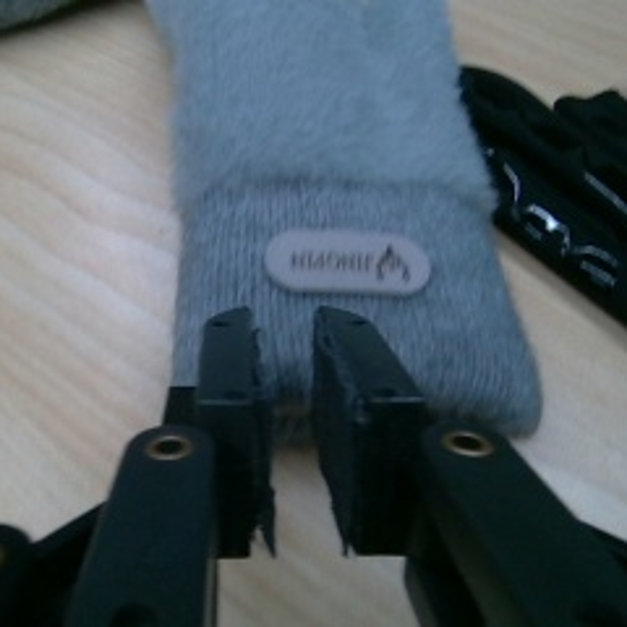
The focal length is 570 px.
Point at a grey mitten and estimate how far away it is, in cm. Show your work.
Position in the image: (338, 202)
Edges: (185, 227), (492, 207)
Size in pixels = √((492 - 185)² + (227 - 207)²) = 308 px
True size ≈ 8.8 cm
Distance from the camera = focal length · true size / size in pixels = 570 · 8.8 / 308 = 16.3 cm
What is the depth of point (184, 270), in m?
0.148
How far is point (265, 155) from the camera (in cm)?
16.0
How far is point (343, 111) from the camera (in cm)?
16.9
